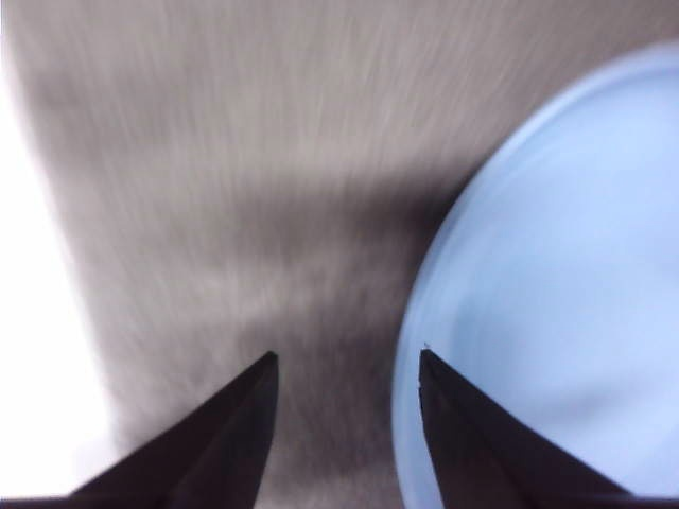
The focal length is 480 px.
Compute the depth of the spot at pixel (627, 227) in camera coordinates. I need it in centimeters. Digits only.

16.6

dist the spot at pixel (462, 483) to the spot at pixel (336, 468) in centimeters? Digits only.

7.6

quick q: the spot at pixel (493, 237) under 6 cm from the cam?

No.

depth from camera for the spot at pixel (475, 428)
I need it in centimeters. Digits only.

8.2

